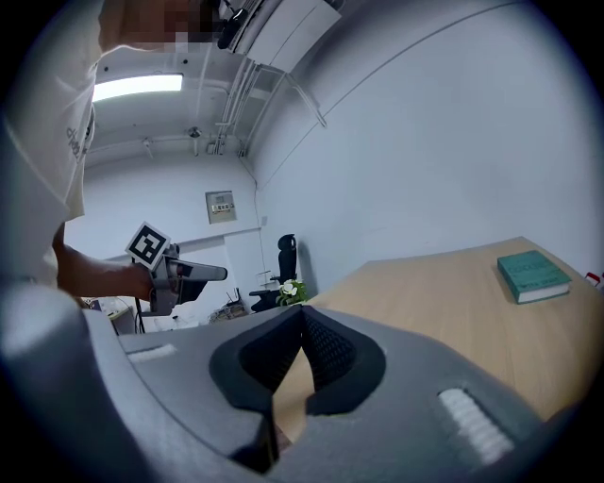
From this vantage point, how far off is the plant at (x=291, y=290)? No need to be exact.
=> 0.5 metres.
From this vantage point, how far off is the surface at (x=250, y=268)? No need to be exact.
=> 2.2 metres.
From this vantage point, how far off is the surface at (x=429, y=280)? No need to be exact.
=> 0.4 metres.
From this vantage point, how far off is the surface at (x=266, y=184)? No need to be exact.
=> 2.1 metres.
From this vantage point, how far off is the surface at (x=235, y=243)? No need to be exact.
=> 2.2 metres.
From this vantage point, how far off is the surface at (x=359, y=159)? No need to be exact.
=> 0.9 metres.
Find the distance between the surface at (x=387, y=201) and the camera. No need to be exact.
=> 0.9 metres.
